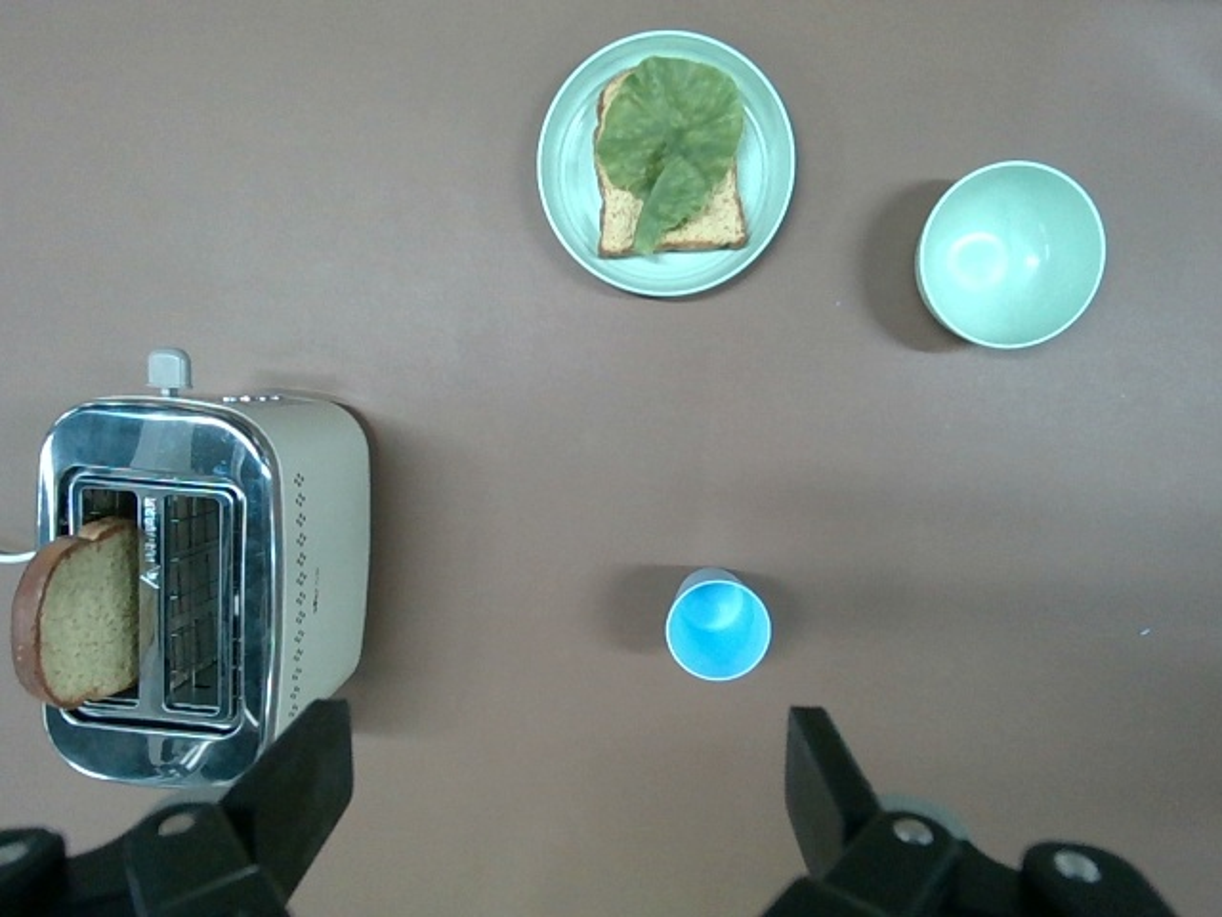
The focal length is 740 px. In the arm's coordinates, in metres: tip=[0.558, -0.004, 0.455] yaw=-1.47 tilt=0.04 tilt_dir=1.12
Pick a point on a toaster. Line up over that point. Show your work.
Toaster: pixel (243, 488)
Spot straight below the gripper: (622, 502)
Offset right in the image ≈ -0.228 m
Offset up in the image ≈ 0.032 m
Image right, in the arm's axes = (cos(yaw), sin(yaw)) = (cos(-1.47), sin(-1.47)) = (0.101, -0.995)
Image up, in the arm's axes = (-sin(yaw), cos(yaw)) = (0.995, 0.101)
Move = offset right * image right + offset up * image up = -0.228 * (0.101, -0.995) + 0.032 * (0.995, 0.101) = (0.009, 0.230) m
New position = tip + move = (0.558, -0.004) + (0.009, 0.230) = (0.567, 0.226) m
Length of the move = sqrt(0.009^2 + 0.230^2) = 0.230 m
Lined up to begin with (within 0.02 m)? 0.230 >= 0.02, so no
